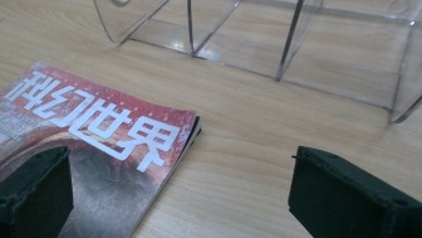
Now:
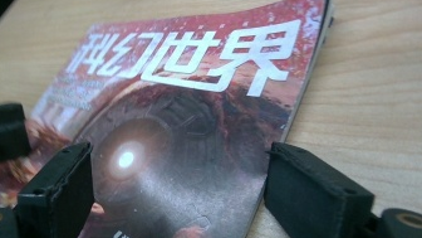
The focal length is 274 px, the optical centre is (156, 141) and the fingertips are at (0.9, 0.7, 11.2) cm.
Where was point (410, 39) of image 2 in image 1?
[230, 159]
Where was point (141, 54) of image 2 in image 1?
[73, 109]
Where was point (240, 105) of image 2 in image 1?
[130, 174]
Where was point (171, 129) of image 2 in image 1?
[81, 179]
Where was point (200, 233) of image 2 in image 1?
out of view
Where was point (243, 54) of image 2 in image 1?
[142, 137]
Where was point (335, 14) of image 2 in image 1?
[203, 127]
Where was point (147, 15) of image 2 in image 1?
[86, 72]
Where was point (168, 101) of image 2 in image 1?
[84, 156]
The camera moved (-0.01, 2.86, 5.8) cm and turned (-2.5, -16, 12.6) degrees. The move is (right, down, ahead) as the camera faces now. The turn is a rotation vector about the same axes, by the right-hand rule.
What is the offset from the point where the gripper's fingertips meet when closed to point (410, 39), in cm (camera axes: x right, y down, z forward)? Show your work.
Same point in image 1: (230, 159)
Lens distortion: small
Without the rotation = (230, 159) rotated by (2.5, 16, -12.6) degrees = (322, 121)
Parallax in x = 322 - 410 = -88 px
Pixels from centre = 322 - 156 = 166 px
Depth = (focal length * move right - pixels from centre * move ahead) / parallax = (274 * (-0.01) - 166 * 5.8) / (-88) = (-2.74 - 962.8) / (-88) = -965.54 / (-88) = 11.0 cm
Right of the camera = (x - centre x) * depth / focal length = (410 - 156) * 11.0 / 274 = 10.2 cm
Down from the camera = (y - centre y) * depth / focal length = (39 - 141) * 11.0 / 274 = -4.1 cm
Offset = (right, down, depth) - fingertips = (10.2, -4.1, 11.0) - (0.9, 0.7, 11.2) = (9.3, -4.8, -0.2) cm
Between the fingers? no
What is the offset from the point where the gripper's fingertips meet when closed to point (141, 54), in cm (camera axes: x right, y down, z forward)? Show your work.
Same point in image 1: (73, 109)
Lens distortion: small
Without the rotation = (73, 109) rotated by (2.5, 16, -12.6) degrees = (145, 109)
Parallax in y = 109 - 54 = 55 px
Pixels from centre = 109 - 141 = -32 px
Depth = (focal length * move down - pixels from centre * move ahead) / parallax = (274 * 2.86 - (-32) * 5.8) / 55 = (783.64 - (-185.6)) / 55 = 969.24 / 55 = 17.6 cm
Right of the camera = (x - centre x) * depth / focal length = (141 - 156) * 17.6 / 274 = -1.0 cm
Down from the camera = (y - centre y) * depth / focal length = (54 - 141) * 17.6 / 274 = -5.6 cm
Offset = (right, down, depth) - fingertips = (-1.0, -5.6, 17.6) - (0.9, 0.7, 11.2) = (-1.9, -6.3, 6.4) cm
Between the fingers? no
